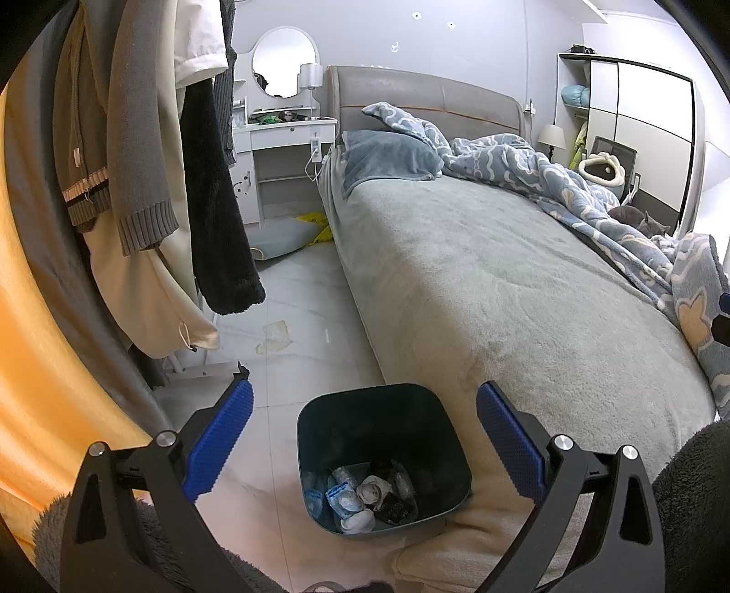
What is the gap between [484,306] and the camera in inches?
14.21

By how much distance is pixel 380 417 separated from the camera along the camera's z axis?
1.542 feet

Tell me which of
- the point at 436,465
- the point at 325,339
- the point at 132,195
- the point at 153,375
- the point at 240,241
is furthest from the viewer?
the point at 325,339

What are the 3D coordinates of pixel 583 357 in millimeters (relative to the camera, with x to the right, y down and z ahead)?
(264, 66, 254)

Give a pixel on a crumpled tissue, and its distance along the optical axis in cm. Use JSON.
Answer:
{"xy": [275, 337], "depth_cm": 91.7}

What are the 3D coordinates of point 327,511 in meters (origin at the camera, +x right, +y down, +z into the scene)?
(-0.069, 0.410, 0.434)

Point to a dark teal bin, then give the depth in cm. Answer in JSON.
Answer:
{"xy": [382, 456], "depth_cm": 56.7}

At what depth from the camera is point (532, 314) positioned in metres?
0.329

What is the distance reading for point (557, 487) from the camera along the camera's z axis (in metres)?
0.043

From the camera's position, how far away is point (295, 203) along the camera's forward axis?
5.964 feet

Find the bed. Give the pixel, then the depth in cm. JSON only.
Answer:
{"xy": [502, 283], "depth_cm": 39.2}

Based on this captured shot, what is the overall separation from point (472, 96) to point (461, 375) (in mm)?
2098

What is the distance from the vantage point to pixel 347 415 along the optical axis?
44.8 cm

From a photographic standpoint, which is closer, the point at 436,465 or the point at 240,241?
the point at 436,465

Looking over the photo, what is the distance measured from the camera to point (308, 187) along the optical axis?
1.775m

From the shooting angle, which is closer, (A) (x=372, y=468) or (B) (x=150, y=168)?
(B) (x=150, y=168)

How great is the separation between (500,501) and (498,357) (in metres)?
0.174

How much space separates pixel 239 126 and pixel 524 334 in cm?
180.1

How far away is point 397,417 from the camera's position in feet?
1.557

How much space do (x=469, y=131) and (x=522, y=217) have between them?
53.47 inches
